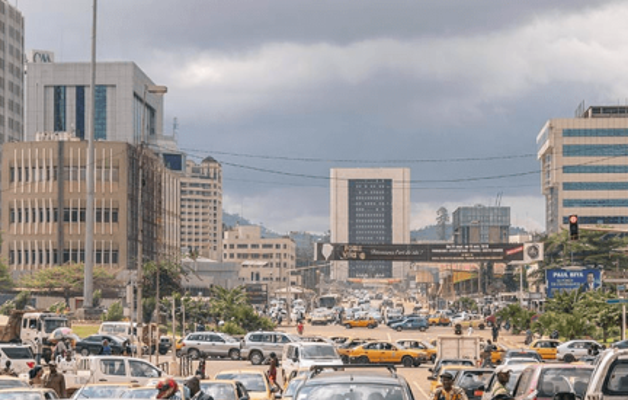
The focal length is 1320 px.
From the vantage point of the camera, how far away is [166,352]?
261ft

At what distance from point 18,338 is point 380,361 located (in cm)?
1934

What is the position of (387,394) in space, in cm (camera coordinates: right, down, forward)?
(90, 240, 1638)

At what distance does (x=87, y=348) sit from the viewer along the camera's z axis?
65.1 m

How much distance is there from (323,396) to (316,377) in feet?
2.55

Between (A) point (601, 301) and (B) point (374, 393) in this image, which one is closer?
(B) point (374, 393)

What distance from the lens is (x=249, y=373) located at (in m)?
33.0

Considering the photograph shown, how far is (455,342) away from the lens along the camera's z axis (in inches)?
2323

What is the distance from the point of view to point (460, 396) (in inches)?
888

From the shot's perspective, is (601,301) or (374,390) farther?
(601,301)

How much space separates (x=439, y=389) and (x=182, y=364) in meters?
38.2

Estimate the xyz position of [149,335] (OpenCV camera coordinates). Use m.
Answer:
(-9.60, 7.86, 77.22)

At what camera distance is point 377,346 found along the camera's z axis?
2594 inches

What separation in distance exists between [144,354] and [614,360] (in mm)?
60822

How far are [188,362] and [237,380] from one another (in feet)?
104

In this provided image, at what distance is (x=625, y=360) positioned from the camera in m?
13.4

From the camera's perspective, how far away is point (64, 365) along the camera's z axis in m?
47.3

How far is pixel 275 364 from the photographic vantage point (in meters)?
38.4

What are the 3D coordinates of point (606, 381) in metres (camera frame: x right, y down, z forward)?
(2.93, 1.82, 13.34)

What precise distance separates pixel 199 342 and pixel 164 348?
11.5m
